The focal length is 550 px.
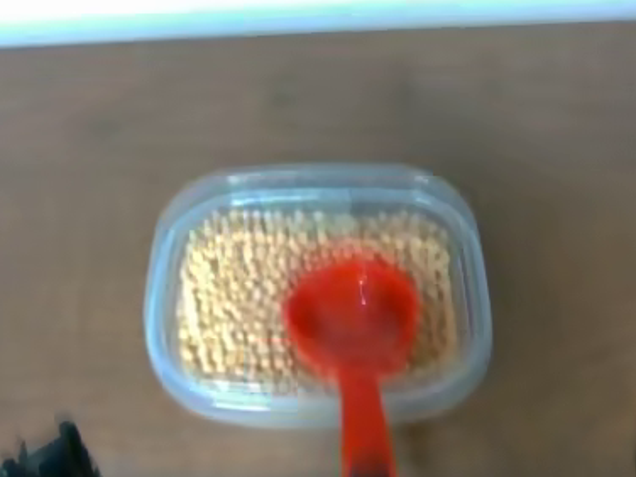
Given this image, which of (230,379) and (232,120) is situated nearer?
(230,379)

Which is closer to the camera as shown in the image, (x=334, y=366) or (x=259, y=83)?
(x=334, y=366)

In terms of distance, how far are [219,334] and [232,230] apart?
0.060 m

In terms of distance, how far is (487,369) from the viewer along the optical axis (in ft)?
1.029

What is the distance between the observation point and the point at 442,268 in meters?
0.291

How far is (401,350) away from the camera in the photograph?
0.823 feet

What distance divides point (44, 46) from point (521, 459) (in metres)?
0.474

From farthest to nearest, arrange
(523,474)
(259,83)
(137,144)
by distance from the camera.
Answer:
1. (259,83)
2. (137,144)
3. (523,474)

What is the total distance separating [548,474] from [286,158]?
0.864 ft

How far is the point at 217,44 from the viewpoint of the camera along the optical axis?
0.467 meters

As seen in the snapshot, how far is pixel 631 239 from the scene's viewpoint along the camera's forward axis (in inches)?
14.07

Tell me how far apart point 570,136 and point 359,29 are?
0.643 ft

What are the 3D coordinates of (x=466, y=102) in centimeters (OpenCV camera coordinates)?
(11.6, -10.6, 42.7)

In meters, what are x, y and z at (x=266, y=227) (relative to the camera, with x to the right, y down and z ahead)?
(-0.028, -0.006, 0.303)

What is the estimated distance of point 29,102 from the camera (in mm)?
437

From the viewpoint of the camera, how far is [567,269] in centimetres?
34.6

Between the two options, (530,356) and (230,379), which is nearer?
(230,379)

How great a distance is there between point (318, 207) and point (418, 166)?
5.01 inches

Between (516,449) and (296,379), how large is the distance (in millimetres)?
131

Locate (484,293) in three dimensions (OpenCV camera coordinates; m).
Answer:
(0.081, 0.027, 0.261)

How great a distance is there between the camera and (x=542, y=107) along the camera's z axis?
16.67 inches

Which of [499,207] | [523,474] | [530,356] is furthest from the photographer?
[499,207]

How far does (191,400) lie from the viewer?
0.240m
